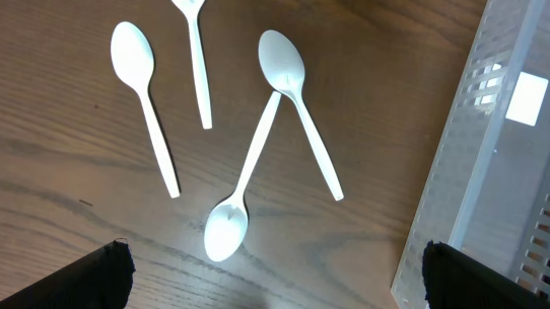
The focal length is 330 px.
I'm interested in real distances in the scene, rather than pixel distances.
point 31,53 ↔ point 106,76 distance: 72 millimeters.
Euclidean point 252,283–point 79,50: 270 millimeters.
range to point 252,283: 314 millimeters.
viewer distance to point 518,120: 303 millimeters.
